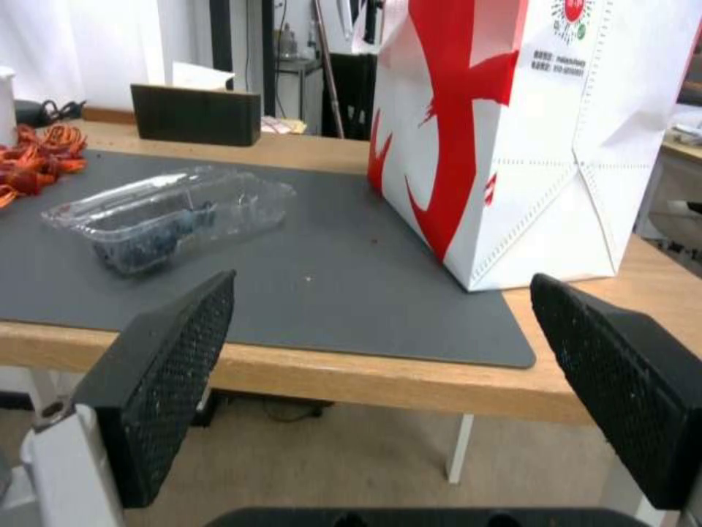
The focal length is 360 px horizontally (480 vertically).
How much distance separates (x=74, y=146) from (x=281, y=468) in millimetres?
838

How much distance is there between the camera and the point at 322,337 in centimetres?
27.3

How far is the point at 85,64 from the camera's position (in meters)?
0.799

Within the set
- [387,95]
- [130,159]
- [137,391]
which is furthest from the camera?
[130,159]

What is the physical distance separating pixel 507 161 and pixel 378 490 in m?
0.953

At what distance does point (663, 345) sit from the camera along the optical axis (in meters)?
0.080

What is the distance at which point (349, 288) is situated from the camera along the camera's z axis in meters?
0.330

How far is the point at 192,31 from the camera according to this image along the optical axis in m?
0.917

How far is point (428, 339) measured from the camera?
0.918 feet

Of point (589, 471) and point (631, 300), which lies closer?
point (631, 300)

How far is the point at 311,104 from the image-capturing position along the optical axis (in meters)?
2.184

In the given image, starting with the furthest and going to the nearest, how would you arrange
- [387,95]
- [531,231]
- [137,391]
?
[387,95] → [531,231] → [137,391]

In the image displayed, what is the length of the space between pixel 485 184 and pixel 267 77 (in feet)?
4.198

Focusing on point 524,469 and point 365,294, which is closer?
point 365,294

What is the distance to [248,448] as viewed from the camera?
1.132m

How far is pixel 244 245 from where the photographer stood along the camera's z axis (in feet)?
1.255

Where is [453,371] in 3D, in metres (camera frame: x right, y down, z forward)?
(0.074, 0.056, 0.256)

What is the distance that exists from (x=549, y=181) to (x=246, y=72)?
102.0 centimetres

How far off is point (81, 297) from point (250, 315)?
140mm

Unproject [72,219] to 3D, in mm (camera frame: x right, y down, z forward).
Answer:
(-268, -35, 338)

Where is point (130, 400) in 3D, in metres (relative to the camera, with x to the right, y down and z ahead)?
(-0.042, 0.019, 0.067)

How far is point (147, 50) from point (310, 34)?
1873 millimetres

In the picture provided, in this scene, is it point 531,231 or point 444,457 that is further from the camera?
point 444,457
